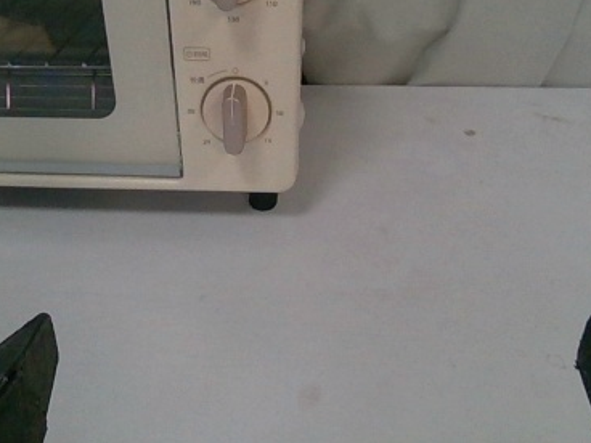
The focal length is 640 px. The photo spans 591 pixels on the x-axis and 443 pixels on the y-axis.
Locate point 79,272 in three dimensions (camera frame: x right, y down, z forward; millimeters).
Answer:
(-116, 27, 339)

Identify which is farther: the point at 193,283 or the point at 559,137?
the point at 559,137

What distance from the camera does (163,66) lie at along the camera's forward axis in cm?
31.6

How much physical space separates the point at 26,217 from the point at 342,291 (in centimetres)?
19.4

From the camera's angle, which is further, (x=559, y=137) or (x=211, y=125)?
(x=559, y=137)

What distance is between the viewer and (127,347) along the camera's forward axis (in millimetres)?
298

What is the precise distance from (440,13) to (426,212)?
0.640 feet

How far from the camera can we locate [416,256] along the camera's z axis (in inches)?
14.46

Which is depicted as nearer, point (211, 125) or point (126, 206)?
point (211, 125)

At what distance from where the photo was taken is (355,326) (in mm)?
317

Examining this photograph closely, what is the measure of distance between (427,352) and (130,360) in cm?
13.8

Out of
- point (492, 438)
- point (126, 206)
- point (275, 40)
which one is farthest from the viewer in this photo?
point (126, 206)

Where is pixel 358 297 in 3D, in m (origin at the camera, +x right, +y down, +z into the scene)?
(0.032, 0.039, 0.335)

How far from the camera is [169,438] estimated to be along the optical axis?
0.259 meters

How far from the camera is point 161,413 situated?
269mm

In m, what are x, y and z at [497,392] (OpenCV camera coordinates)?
(0.087, 0.074, 0.289)

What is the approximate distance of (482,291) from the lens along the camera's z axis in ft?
1.130

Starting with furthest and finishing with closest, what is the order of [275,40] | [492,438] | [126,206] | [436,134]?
[436,134], [126,206], [275,40], [492,438]

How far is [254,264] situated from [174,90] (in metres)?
0.103

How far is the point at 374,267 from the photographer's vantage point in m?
0.357

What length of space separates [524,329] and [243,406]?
0.474 feet

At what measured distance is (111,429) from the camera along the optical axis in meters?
0.260

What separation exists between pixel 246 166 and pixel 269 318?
0.084 meters
